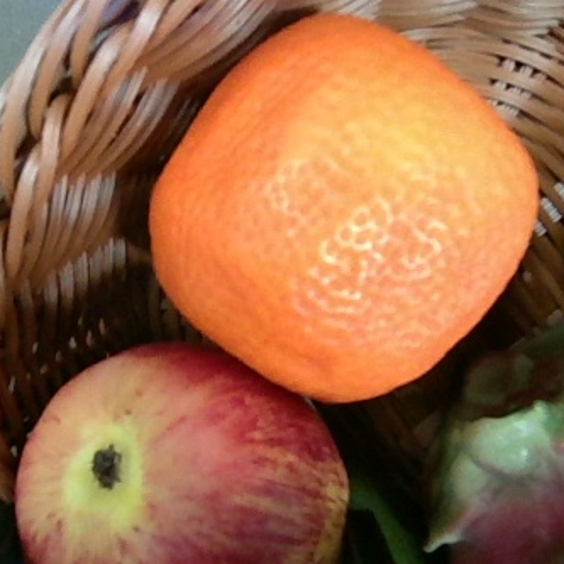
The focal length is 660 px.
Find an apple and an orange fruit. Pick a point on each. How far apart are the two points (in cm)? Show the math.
Apple: pixel (183, 515), depth ≈ 11.7 cm
Orange fruit: pixel (342, 202), depth ≈ 10.9 cm
Difference across the image ≈ 6.1 cm
Depth difference = 11.7 - 10.9 = 0.8 cm
Distance = √(difference across the image² + depth difference²) = √(6.1² + 0.8²) = 6.2 cm
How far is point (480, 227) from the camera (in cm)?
11.4
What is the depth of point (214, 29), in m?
0.116
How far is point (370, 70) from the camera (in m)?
0.110
